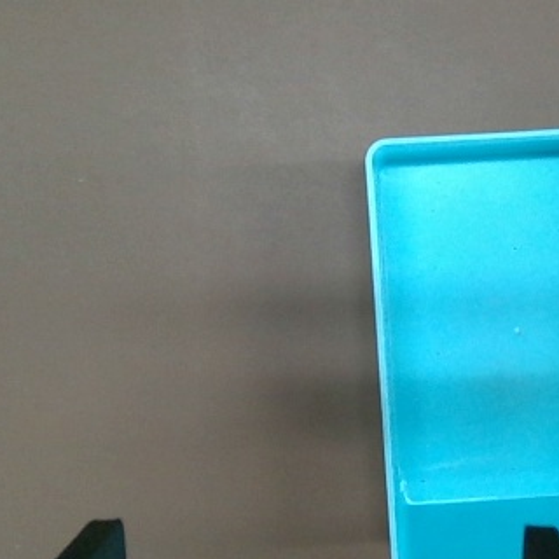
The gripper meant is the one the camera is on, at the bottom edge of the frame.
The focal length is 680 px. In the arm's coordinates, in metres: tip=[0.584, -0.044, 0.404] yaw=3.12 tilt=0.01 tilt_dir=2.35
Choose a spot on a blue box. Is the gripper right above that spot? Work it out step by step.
Blue box: pixel (547, 259)
Going straight down, the gripper lands at: (352, 308)
Gap right in the picture ≈ 0.161 m
Gap up in the picture ≈ 0.038 m
Picture right, in the arm's axes = (cos(yaw), sin(yaw)) = (cos(3.12), sin(3.12)) = (-1.000, 0.022)
Picture up, in the arm's axes = (-sin(yaw), cos(yaw)) = (-0.022, -1.000)
Move = gap right × picture right + gap up × picture up = 0.161 × (-1.000, 0.022) + 0.038 × (-0.022, -1.000) = (-0.162, -0.034) m
New position = tip + move = (0.584, -0.044) + (-0.162, -0.034) = (0.422, -0.078) m
Distance to move = √((-0.162)² + (-0.034)²) = 0.166 m
Lined up (within 0.02 m)? 0.166 ≥ 0.02, so no
